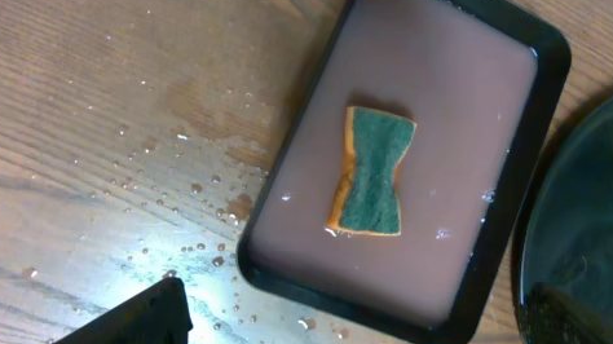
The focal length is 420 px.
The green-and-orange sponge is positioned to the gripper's right.
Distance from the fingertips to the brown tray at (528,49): 0.34 m.
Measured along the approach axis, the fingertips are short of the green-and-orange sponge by 0.20 m.
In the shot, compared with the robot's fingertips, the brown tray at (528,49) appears higher.
